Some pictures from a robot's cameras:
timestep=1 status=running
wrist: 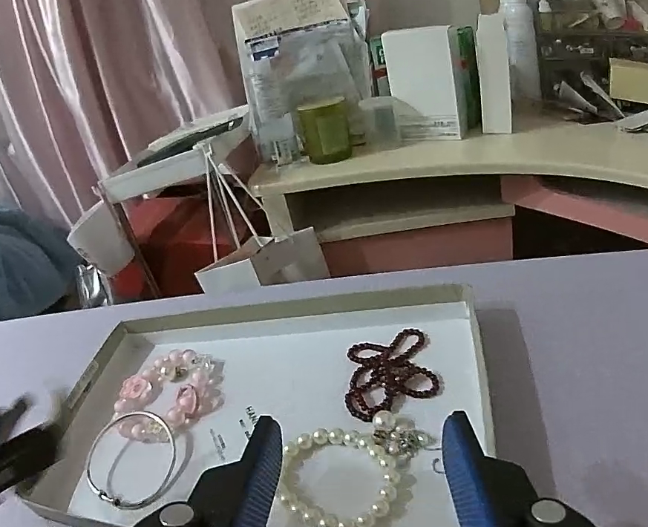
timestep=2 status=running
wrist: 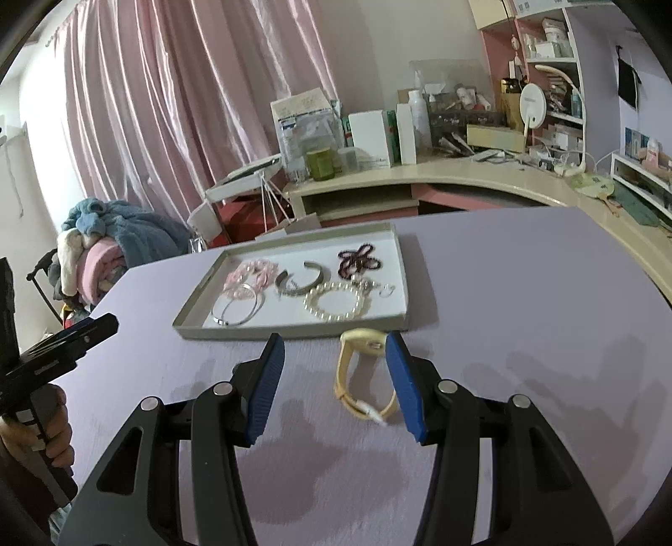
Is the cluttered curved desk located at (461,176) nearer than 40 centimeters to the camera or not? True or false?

false

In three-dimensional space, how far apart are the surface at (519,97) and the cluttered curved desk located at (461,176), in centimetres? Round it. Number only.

51

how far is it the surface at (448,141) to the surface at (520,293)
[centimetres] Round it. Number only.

73

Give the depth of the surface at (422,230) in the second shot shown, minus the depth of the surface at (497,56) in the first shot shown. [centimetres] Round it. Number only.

-23

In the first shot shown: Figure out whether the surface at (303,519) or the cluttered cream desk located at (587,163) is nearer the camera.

surface at (303,519)

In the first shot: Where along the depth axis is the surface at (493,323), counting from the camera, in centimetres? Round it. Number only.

31

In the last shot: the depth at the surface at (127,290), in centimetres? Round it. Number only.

50

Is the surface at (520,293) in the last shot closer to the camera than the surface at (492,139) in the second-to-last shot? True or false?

true

